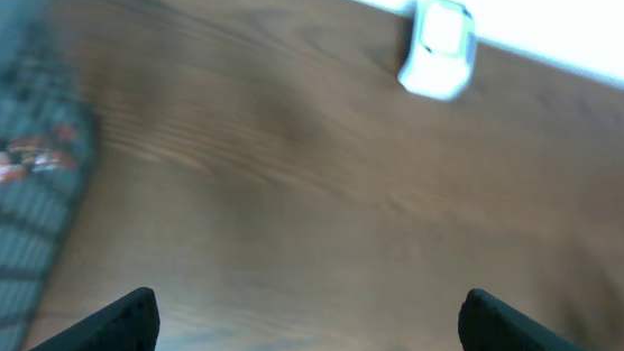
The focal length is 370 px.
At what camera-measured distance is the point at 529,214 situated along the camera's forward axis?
0.568m

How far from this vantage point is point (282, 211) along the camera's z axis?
467 millimetres

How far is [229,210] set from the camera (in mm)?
450

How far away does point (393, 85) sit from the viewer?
1.886 feet

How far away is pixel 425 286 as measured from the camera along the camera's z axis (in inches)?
19.17

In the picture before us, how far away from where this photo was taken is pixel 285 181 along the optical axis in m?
0.481

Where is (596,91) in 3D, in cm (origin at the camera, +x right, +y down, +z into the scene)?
(54.3, -16.1, 69.9)

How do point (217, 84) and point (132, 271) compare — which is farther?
point (217, 84)

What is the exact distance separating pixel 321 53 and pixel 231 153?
0.704 feet

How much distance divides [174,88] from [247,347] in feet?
1.104

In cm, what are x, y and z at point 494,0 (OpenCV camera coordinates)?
(28.7, -27.6, 57.7)

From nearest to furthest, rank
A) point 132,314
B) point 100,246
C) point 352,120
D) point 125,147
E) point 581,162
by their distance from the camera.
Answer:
point 132,314, point 100,246, point 125,147, point 352,120, point 581,162

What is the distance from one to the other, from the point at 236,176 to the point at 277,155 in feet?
0.206

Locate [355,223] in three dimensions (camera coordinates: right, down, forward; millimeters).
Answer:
(57, 65, 488)

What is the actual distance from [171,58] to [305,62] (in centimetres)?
19.0

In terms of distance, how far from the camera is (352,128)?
0.532 metres

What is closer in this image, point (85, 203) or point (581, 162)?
point (85, 203)

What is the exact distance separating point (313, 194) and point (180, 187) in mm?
169

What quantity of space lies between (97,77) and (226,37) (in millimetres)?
180

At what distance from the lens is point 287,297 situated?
1.432ft

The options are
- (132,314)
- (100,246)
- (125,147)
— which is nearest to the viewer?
(132,314)

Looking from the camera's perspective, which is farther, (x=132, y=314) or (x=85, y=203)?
(x=85, y=203)

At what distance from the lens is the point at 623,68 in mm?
682
